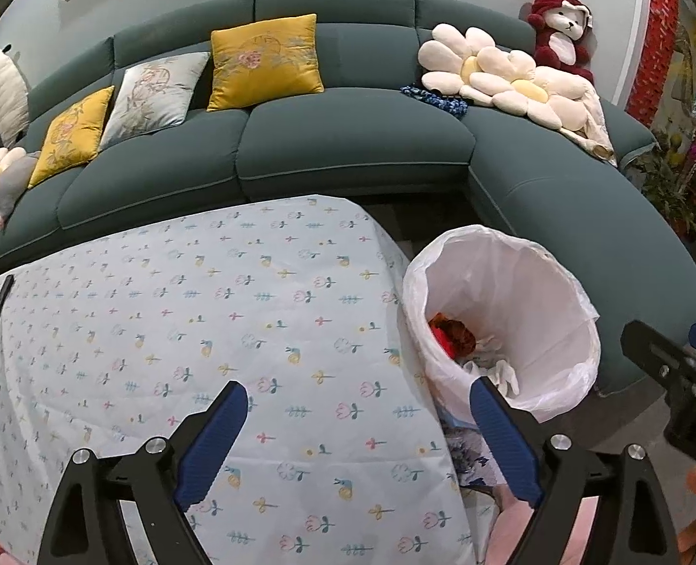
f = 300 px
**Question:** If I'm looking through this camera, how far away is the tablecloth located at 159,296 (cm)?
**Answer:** 33.5 centimetres

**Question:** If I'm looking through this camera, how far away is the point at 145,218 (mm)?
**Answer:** 761 millimetres

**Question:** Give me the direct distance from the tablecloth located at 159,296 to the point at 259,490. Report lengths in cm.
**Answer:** 26.5 centimetres

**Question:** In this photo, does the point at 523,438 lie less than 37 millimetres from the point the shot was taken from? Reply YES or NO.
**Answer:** NO

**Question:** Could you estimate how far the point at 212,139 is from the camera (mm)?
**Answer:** 758 millimetres

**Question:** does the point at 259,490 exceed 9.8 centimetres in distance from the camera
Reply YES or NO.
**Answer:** YES

